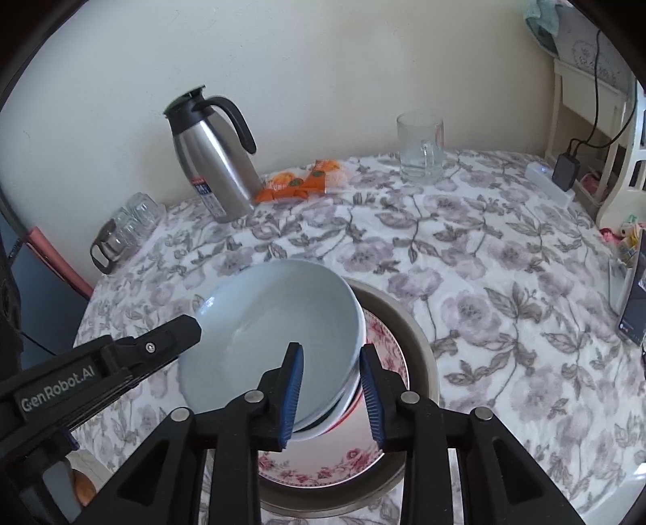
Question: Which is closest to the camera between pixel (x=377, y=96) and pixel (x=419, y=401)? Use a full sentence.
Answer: Comparing pixel (x=377, y=96) with pixel (x=419, y=401), the nearer to the camera is pixel (x=419, y=401).

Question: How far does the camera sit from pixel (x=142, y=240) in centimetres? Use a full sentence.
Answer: Pixel (x=142, y=240) lies at roughly 50.0 cm from the camera.

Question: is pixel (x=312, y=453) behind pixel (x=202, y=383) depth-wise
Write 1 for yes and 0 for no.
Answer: 1

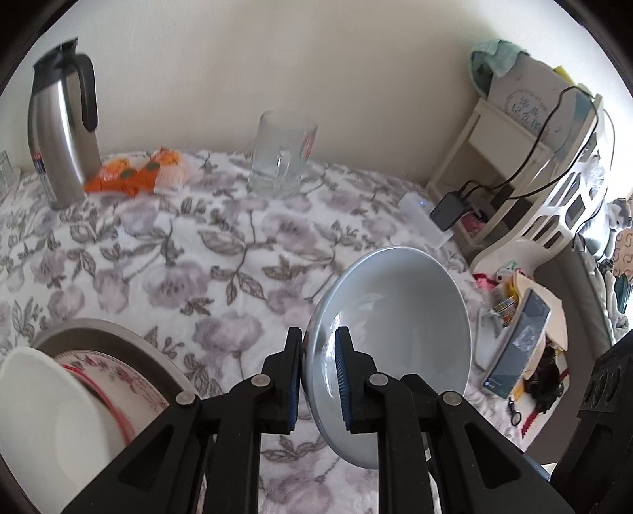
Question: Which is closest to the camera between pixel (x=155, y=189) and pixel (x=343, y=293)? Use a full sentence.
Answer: Comparing pixel (x=155, y=189) with pixel (x=343, y=293), the nearer to the camera is pixel (x=343, y=293).

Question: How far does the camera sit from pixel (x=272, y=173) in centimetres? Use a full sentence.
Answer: Pixel (x=272, y=173) lies at roughly 31.0 cm from the camera.

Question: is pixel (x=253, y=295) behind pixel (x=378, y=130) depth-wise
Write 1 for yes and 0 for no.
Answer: 0

